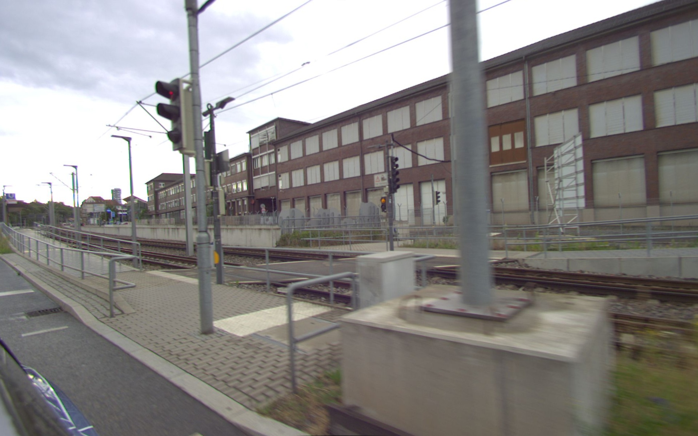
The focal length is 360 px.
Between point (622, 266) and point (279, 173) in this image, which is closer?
point (622, 266)

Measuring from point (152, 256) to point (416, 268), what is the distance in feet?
44.8

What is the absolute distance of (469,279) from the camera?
30.6 ft

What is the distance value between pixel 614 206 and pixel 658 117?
266 inches

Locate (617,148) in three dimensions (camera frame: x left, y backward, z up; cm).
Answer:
(-2108, -2790, 510)

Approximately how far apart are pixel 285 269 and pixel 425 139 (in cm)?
3210

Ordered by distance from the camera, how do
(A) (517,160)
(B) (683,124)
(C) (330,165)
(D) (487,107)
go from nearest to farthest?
(D) (487,107), (B) (683,124), (A) (517,160), (C) (330,165)

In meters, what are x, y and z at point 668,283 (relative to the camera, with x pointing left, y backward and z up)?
(-7.05, -7.88, -1.41)

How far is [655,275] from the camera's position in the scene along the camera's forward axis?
8.92m

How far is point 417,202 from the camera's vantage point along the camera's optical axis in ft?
134

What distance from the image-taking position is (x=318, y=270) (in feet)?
34.8

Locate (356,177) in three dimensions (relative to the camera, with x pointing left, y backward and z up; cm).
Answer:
(-165, -4755, 497)

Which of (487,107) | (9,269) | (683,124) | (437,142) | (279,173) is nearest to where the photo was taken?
(487,107)

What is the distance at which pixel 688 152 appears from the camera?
2549 cm

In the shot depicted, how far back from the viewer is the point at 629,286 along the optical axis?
715 centimetres

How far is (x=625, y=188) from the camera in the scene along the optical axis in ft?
91.8

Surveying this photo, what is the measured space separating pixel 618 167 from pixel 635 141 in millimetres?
2119

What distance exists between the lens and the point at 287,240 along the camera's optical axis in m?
20.1

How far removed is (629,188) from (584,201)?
60.1 ft

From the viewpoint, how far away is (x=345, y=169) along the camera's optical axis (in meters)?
49.1

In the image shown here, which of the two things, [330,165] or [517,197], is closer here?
[517,197]

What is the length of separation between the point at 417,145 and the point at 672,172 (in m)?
21.7
